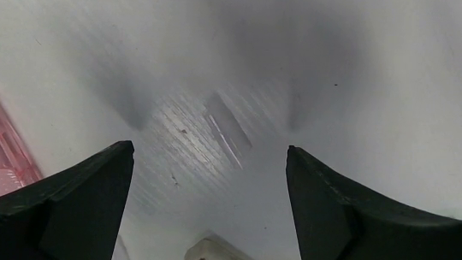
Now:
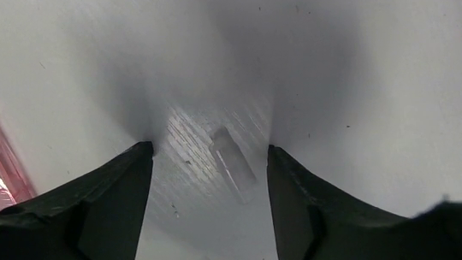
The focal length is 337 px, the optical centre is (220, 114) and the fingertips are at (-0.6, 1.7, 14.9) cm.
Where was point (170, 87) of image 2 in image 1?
[161, 62]
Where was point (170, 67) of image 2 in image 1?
[160, 38]
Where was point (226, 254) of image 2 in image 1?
[228, 224]
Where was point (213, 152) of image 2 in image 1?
[206, 117]
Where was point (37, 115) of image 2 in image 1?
[36, 92]
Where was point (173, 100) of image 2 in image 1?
[165, 72]
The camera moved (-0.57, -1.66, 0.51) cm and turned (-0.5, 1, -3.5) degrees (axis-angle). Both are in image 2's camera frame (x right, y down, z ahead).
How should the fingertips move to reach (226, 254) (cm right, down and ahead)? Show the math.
In image 1: (228, 224)
Lens distortion: small
Corrected for the turn = (228, 224) rotated by (0.5, -1, 3.5) degrees = (215, 221)
Shift in y = 221 - 254 = -33 px
Pixels from centre = 221 - 114 = 107 px
Depth = (focal length * move down - pixels from centre * move ahead) / shift = (337 * (-1.66) - 107 * 0.51) / (-33) = (-559.42 - 54.57) / (-33) = -613.99 / (-33) = 18.6 cm
Right of the camera = (x - centre x) * depth / focal length = (226 - 220) * 18.6 / 337 = 0.3 cm
Down from the camera = (y - centre y) * depth / focal length = (254 - 114) * 18.6 / 337 = 7.7 cm
Offset = (right, down, depth) - fingertips = (0.3, 7.7, 18.6) - (-0.6, 1.7, 14.9) = (0.9, 6.0, 3.7) cm
Between the fingers? no
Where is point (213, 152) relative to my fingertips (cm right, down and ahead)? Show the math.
In image 1: (206, 117)
Lens distortion: small
Corrected for the turn = (206, 117) rotated by (0.5, -1, 3.5) degrees = (200, 113)
Shift in y = 113 - 152 = -39 px
Pixels from centre = 113 - 114 = -1 px
Depth = (focal length * move down - pixels from centre * move ahead) / shift = (337 * (-1.66) - (-1) * 0.51) / (-39) = (-559.42 - (-0.51)) / (-39) = -558.91 / (-39) = 14.3 cm
Right of the camera = (x - centre x) * depth / focal length = (213 - 220) * 14.3 / 337 = -0.3 cm
Down from the camera = (y - centre y) * depth / focal length = (152 - 114) * 14.3 / 337 = 1.6 cm
Offset = (right, down, depth) - fingertips = (-0.3, 1.6, 14.3) - (-0.6, 1.7, 14.9) = (0.3, -0.1, -0.6) cm
Between the fingers? yes
